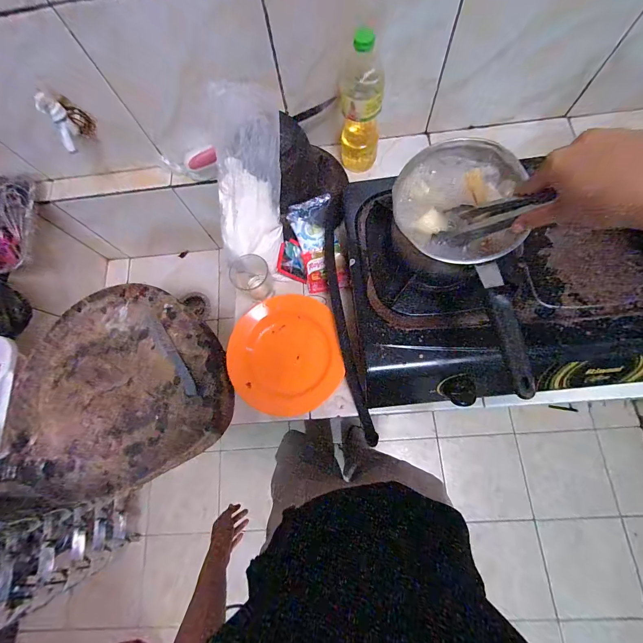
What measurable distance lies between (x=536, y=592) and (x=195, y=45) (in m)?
1.73

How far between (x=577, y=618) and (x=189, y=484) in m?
1.53

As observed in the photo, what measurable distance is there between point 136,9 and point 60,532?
3.988 ft

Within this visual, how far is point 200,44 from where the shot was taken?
51.2cm

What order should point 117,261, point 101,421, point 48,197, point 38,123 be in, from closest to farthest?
point 101,421 → point 38,123 → point 48,197 → point 117,261

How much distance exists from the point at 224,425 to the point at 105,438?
0.623ft

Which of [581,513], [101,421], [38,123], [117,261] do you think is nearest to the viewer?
[101,421]

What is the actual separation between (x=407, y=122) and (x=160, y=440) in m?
0.77

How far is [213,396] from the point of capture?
519 mm

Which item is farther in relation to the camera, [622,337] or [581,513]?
[581,513]

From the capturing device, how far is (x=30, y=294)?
0.77m

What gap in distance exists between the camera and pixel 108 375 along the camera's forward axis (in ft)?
1.77

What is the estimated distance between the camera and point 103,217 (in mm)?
800

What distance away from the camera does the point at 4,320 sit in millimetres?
577

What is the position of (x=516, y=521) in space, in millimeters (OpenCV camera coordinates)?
(698, 719, 1095)

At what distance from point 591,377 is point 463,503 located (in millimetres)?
902

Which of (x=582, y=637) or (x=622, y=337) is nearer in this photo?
(x=622, y=337)

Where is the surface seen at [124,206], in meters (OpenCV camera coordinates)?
(-0.516, -0.300, 0.800)

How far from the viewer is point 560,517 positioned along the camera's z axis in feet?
3.76

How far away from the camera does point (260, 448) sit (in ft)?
4.13

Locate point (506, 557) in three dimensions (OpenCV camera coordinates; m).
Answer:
(0.640, 0.819, 1.058)

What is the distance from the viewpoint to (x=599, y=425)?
1.14 m

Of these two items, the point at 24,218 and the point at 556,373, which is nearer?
the point at 556,373
